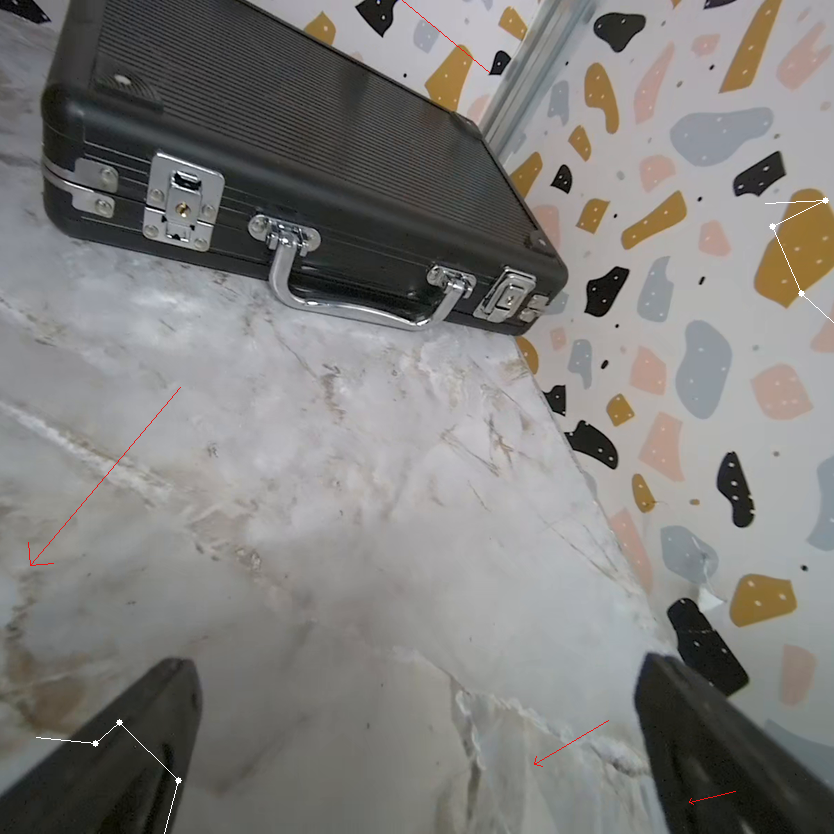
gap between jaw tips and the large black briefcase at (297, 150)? about 23.2 centimeters
